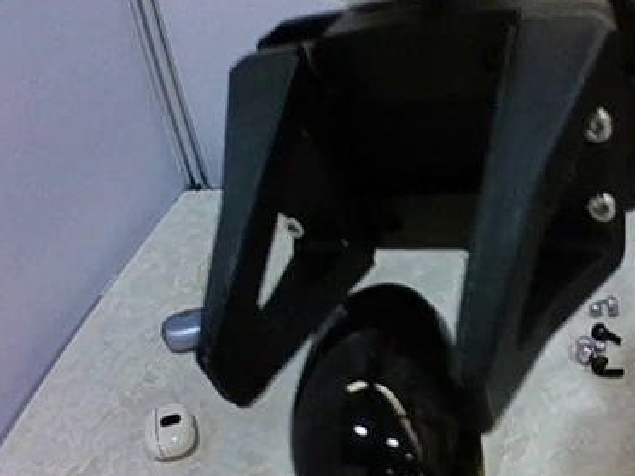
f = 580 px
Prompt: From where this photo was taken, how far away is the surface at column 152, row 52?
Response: The depth is 0.849 meters.

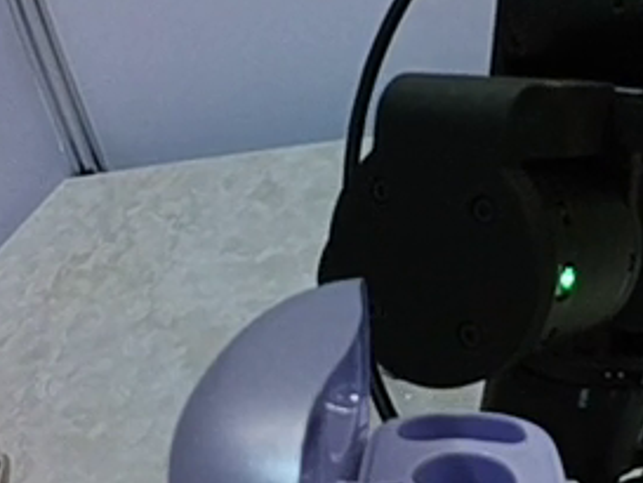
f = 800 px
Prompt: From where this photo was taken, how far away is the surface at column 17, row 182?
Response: The depth is 0.876 meters.

